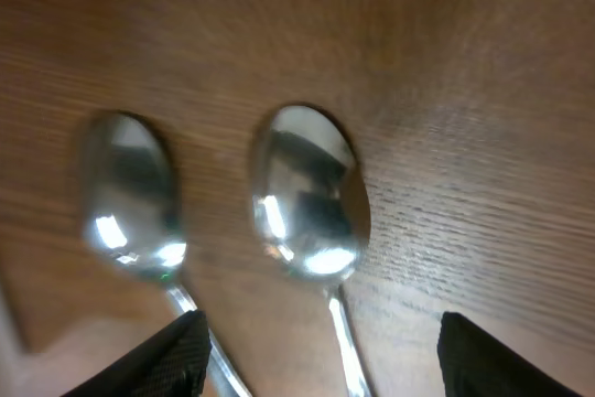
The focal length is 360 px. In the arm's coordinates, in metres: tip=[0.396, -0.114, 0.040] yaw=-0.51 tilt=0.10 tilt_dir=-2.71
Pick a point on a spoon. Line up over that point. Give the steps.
Spoon: pixel (309, 193)
Spot straight below the gripper: (327, 229)
Gap right in the image ~ -0.007 m
Gap up in the image ~ 0.014 m
Image right, in the arm's axes = (cos(yaw), sin(yaw)) = (cos(-0.51), sin(-0.51)) = (0.873, -0.488)
Image up, in the arm's axes = (-sin(yaw), cos(yaw)) = (0.488, 0.873)
Move = gap right * image right + gap up * image up = -0.007 * (0.873, -0.488) + 0.014 * (0.488, 0.873) = (0.001, 0.016) m
Target = tip + move = (0.396, -0.114) + (0.001, 0.016) = (0.397, -0.098) m
Length of the move = sqrt(0.001**2 + 0.016**2) = 0.016 m
Lined up to begin with (within 0.02 m)? 0.016 < 0.02, so yes
